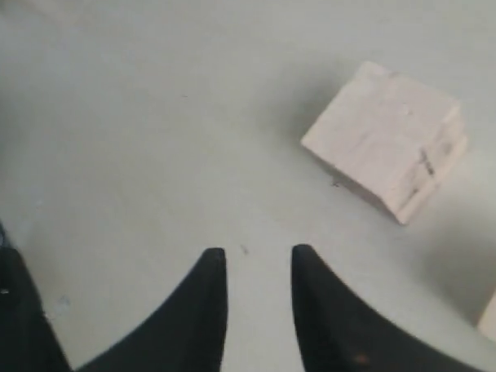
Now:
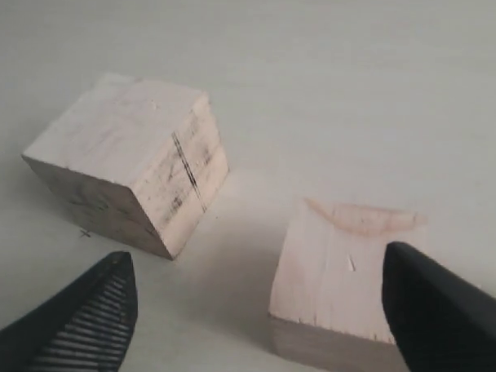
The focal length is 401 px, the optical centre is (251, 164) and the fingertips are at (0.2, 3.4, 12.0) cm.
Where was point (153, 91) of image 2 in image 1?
[408, 93]
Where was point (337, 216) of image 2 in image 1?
out of view
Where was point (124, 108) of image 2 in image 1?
[380, 109]
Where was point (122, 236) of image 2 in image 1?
[364, 196]
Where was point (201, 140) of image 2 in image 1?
[446, 140]
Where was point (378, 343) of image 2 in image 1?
out of view
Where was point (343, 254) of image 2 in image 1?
out of view
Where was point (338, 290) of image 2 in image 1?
out of view
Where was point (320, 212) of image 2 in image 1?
out of view
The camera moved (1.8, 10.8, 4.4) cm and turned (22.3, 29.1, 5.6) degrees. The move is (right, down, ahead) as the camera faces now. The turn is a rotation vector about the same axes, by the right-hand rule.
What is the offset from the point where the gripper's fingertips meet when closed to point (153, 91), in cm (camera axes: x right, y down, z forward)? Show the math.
Match in image 1: (408, 93)
Lens distortion: small
Corrected for the turn = (408, 93) rotated by (-22.3, -29.1, -5.6) degrees = (195, 250)
Shift in y = 250 − 91 = 159 px
Pixels from centre = 250 − 164 = 86 px
Depth = (focal length × move down − pixels from centre × move ahead) / shift = (401 × 10.8 − 86 × 4.4) / 159 = (4330.8 − 378.4) / 159 = 3952.4 / 159 = 24.9 cm
Right of the camera = (x − centre x) × depth / focal length = (153 − 251) × 24.9 / 401 = -6.1 cm
Down from the camera = (y − centre y) × depth / focal length = (91 − 164) × 24.9 / 401 = -4.5 cm
From the fingertips = (right, down, depth) − fingertips = (-6.1, -4.5, 24.9) − (0.2, 3.4, 12.0) = (-6.3, -7.9, 12.9) cm
Between the fingers? no
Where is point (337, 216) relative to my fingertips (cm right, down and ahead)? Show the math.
Match in image 1: out of view, so can't triangulate
Depth ≈ 18.6 cm
Right of the camera = (x − centre x) × depth / focal length = (337 − 251) × 18.6 / 401 = 4.0 cm
Down from the camera = (y − centre y) × depth / focal length = (216 − 164) × 18.6 / 401 = 2.4 cm
From the fingertips = (right, down, depth) − fingertips = (4.0, 2.4, 18.6) − (0.2, 3.4, 12.0) = (3.8, -1.0, 6.6) cm
Between the fingers? no
